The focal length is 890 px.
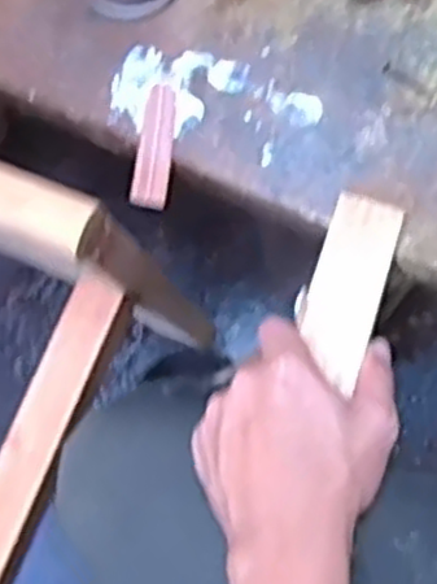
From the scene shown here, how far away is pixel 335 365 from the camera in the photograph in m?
0.479

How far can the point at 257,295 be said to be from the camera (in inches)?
43.42

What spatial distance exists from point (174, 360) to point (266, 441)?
552 millimetres

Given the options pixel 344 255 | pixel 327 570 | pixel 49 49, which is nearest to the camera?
pixel 327 570

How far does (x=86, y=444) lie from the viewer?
544 mm

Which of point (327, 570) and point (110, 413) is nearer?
point (327, 570)

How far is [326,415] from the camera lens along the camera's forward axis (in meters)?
0.442

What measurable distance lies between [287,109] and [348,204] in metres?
0.078

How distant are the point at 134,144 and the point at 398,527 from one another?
0.277 meters

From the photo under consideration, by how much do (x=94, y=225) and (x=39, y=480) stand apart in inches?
8.01

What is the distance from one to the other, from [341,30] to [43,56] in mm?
195

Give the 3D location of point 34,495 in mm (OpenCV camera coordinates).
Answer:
(-119, 130, 609)

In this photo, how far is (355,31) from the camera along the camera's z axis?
55.2cm

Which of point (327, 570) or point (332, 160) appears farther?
point (332, 160)

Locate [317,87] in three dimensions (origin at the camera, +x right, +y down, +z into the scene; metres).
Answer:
(0.063, -0.130, 0.555)

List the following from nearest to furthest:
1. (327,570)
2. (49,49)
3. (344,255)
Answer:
(327,570) → (344,255) → (49,49)

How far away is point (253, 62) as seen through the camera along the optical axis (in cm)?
56.0

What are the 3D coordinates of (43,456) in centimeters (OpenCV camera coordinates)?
(-11.5, 10.7, 61.5)

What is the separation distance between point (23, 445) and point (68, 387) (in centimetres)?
4.6

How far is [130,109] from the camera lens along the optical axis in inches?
22.24

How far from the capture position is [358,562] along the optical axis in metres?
0.464

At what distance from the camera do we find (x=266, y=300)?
1098 mm
